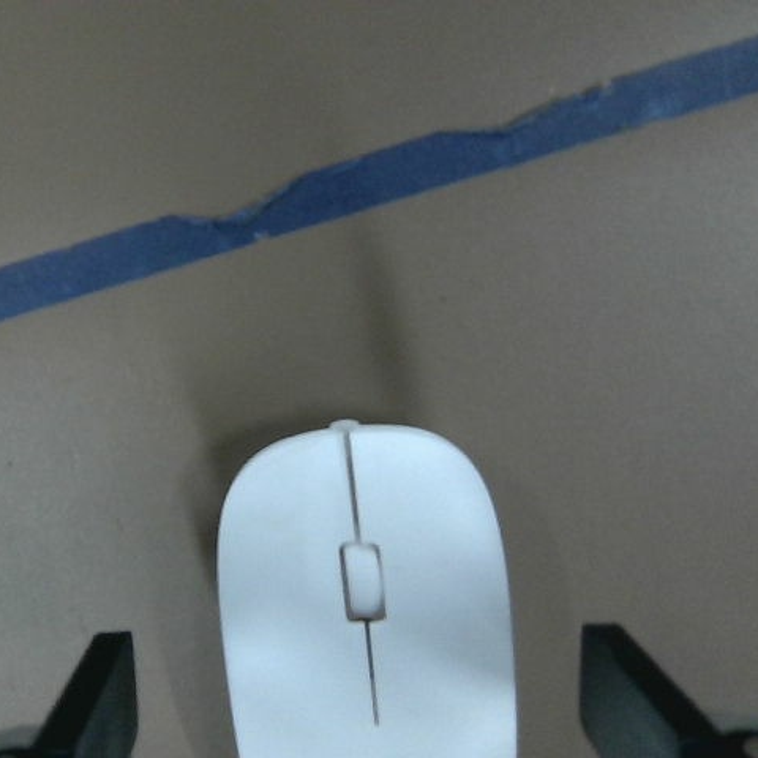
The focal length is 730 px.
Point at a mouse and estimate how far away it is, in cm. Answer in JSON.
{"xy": [363, 585], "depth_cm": 14.1}
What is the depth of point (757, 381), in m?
0.152
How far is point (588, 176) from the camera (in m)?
0.141
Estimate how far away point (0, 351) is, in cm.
14.9
